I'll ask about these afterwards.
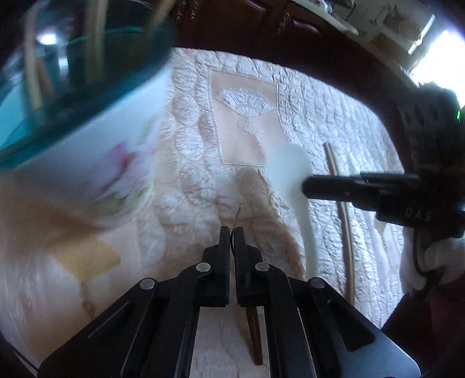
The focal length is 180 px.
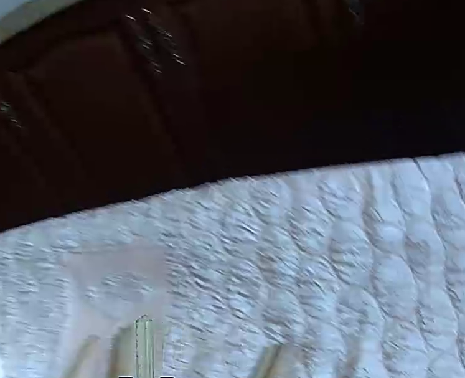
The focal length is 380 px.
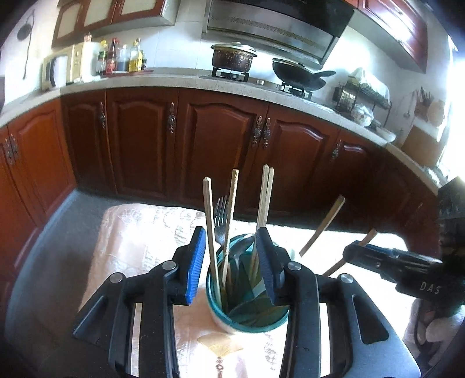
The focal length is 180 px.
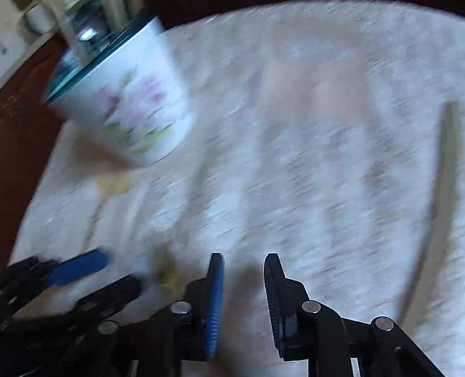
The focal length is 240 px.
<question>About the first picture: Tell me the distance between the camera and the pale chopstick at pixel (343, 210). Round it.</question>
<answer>The camera is 19 centimeters from the pale chopstick at pixel (343, 210).</answer>
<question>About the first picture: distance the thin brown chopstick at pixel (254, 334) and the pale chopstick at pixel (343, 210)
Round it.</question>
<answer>18 centimeters</answer>
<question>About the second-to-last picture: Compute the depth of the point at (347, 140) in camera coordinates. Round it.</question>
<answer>It's roughly 78 centimeters from the lens.</answer>
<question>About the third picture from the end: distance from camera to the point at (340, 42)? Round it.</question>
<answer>About 78 centimeters from the camera.</answer>
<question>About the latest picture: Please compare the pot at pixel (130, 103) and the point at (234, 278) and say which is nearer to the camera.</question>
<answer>I'd say the point at (234, 278).</answer>
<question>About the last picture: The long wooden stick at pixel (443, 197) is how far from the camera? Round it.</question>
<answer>10 centimeters or so.</answer>
